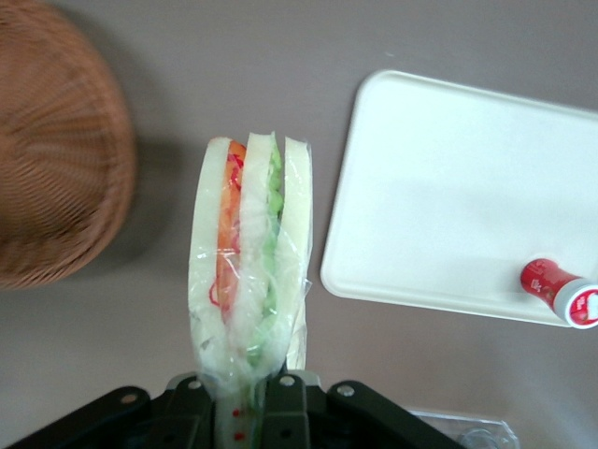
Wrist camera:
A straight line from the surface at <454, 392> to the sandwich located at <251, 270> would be 52 centimetres long.
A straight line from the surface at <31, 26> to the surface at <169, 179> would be 18 centimetres long.
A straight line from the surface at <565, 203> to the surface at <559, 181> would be 3 centimetres long.
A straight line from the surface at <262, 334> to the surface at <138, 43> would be 37 centimetres long.
